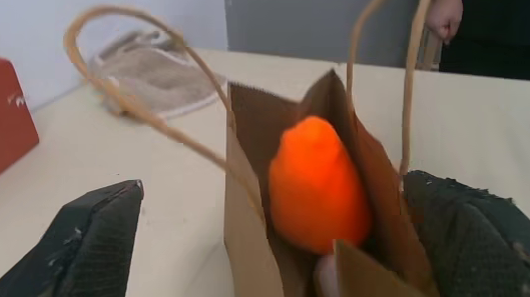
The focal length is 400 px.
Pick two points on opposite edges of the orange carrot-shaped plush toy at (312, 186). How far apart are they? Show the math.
Physical size ~ 5.0 cm
Edge pixels: (270, 200), (358, 172)
Apparent size = sqrt((358 - 270)**2 + (200 - 172)**2) = 92 px
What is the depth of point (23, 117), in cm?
48.5
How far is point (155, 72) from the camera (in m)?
0.624
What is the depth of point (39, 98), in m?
0.597
